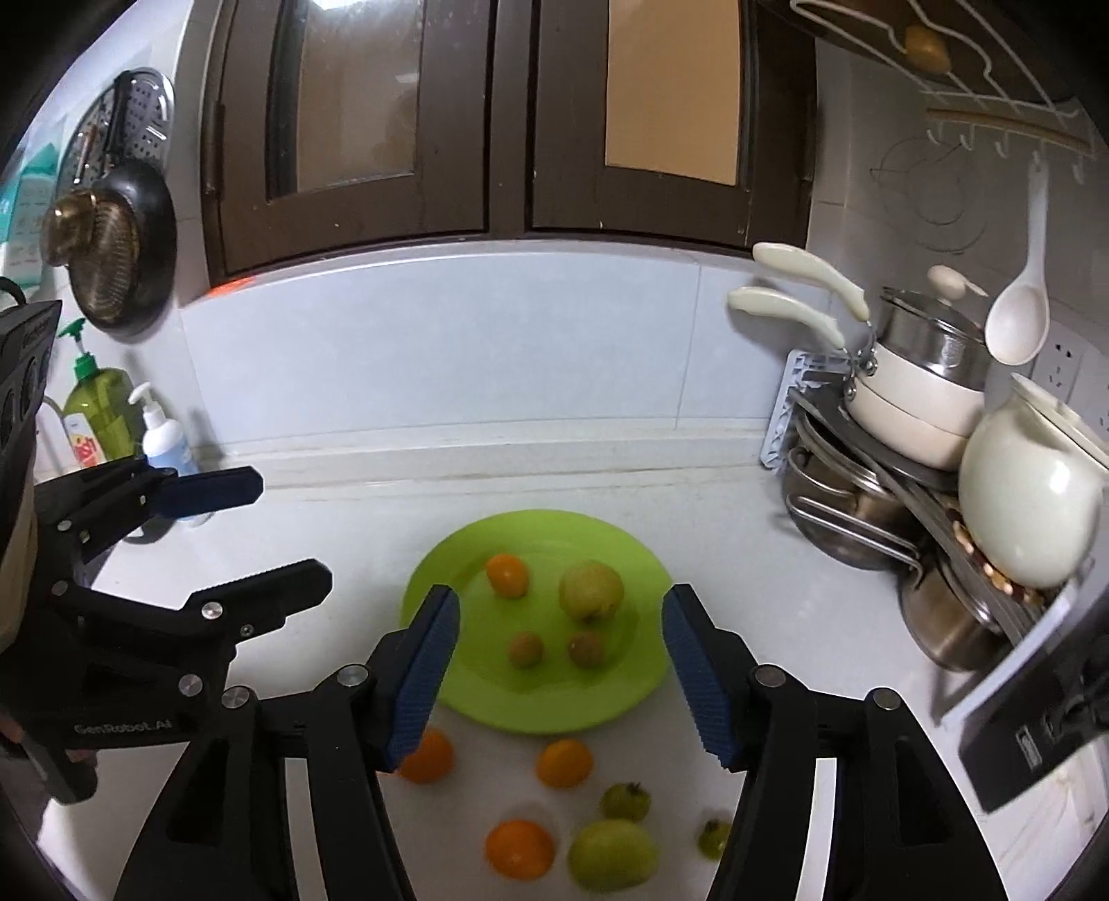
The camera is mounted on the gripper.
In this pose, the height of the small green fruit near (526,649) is 26 millimeters.
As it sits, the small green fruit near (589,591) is 49 millimeters tall.
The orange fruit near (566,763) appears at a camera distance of 214 millimeters.
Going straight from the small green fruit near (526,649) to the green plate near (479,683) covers 42 millimeters.
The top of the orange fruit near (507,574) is 34 millimeters above the counter.
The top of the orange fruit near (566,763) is 28 millimeters above the counter.
